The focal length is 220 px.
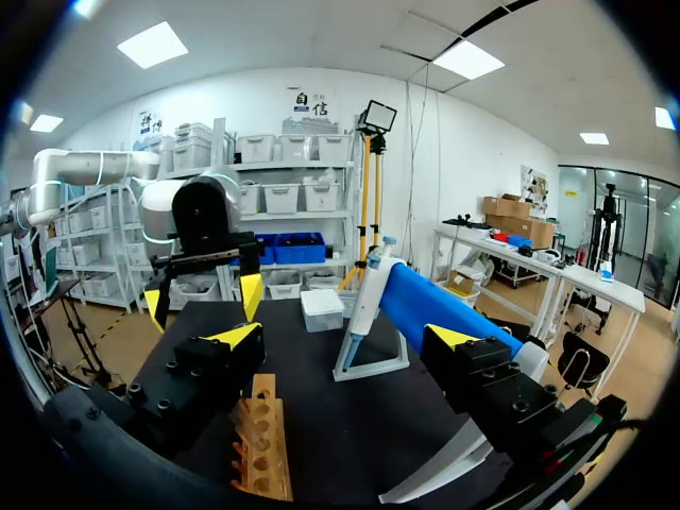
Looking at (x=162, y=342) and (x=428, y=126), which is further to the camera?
(x=428, y=126)

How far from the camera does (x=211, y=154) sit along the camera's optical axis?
4.921 feet

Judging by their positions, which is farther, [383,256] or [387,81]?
[387,81]

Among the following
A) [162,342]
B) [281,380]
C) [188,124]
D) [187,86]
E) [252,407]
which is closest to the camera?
[252,407]

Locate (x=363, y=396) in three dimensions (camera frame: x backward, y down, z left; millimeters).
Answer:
(-356, 280, -36)

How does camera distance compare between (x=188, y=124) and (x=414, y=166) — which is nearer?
(x=188, y=124)

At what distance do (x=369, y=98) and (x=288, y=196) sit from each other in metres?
1.59

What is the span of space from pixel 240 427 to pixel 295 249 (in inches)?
62.47

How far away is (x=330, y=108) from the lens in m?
2.11

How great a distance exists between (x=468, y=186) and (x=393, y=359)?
3033 mm

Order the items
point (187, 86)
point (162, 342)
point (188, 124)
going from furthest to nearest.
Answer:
1. point (187, 86)
2. point (188, 124)
3. point (162, 342)

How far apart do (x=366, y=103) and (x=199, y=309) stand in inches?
99.69

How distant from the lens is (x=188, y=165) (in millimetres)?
1481

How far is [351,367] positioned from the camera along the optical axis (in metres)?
0.44

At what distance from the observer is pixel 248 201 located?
5.300 ft

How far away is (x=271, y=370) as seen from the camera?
0.42 metres

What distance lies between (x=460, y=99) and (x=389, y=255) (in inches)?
136.03

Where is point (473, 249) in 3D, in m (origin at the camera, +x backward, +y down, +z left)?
(-2.940, 0.006, -1.908)

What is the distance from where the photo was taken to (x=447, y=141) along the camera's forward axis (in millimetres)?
2514

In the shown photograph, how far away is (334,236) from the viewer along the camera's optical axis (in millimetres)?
2444

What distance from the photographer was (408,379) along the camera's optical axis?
0.39m

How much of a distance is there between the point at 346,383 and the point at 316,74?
2.75 metres

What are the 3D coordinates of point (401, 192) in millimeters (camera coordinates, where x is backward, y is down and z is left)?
(-2506, -652, -658)
